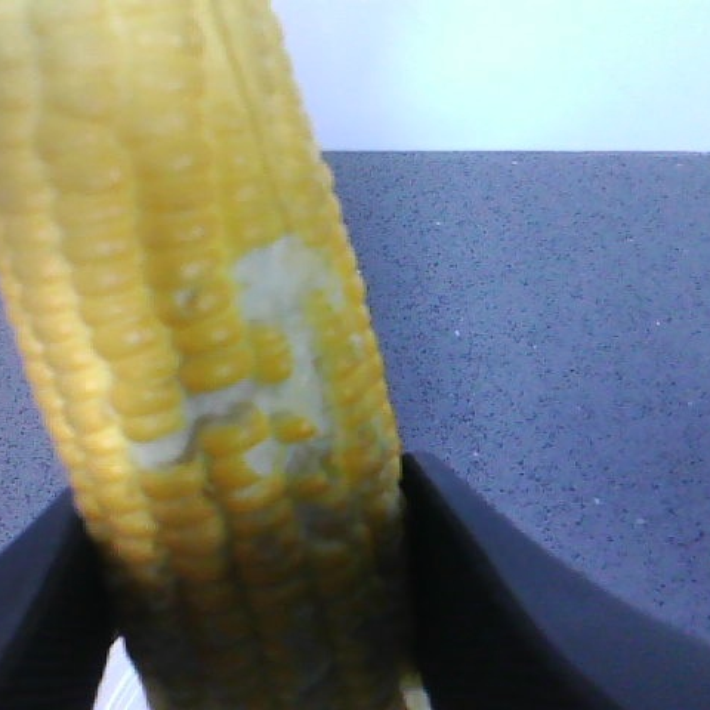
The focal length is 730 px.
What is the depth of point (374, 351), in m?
0.096
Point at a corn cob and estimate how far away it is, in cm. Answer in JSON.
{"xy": [175, 265], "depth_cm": 8.1}
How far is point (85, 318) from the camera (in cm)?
8.3
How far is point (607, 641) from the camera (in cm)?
6.8
